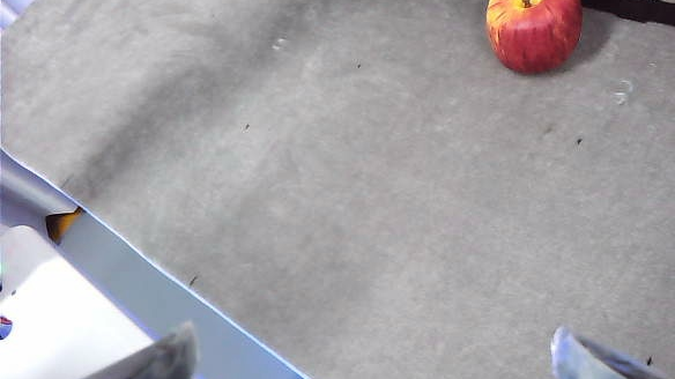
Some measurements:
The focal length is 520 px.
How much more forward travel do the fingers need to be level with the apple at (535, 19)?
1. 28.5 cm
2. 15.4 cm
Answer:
1
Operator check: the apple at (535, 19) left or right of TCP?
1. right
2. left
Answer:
1
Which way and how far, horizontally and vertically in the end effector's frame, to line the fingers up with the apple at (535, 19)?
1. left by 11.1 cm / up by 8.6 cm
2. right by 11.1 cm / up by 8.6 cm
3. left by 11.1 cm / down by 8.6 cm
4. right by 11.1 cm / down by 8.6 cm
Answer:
2
